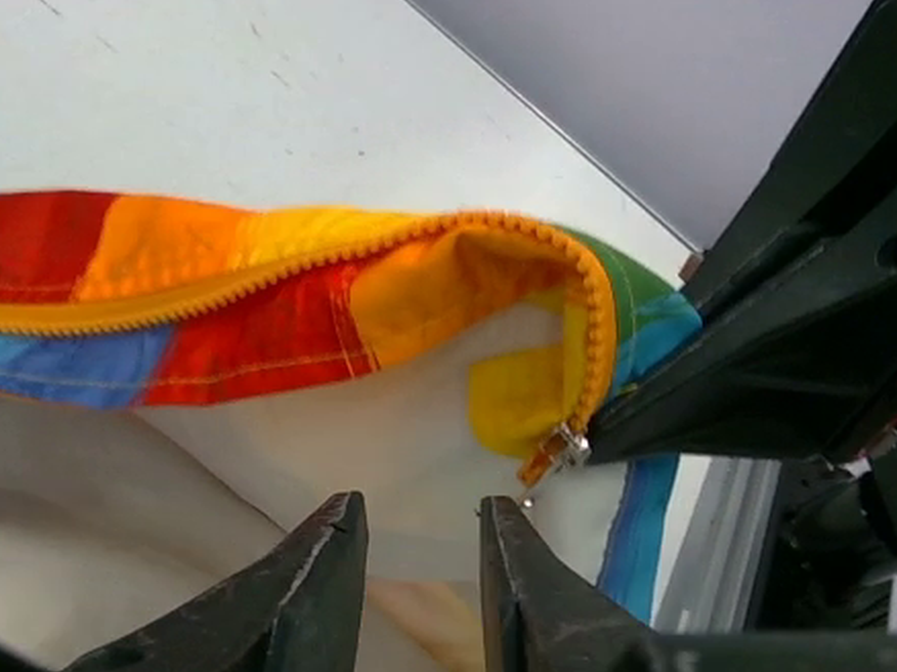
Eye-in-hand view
which way should the gripper go, right or left, to give the orange zipper teeth at [66, 320] more room? Answer: right
To get the zipper slider at [568, 449] over to the orange zipper teeth at [66, 320], would it have to go right or left in the image? Answer: left
Up or down in the image: which way must the orange zipper teeth at [66, 320] move to reach the zipper slider at [568, 449]? Answer: down
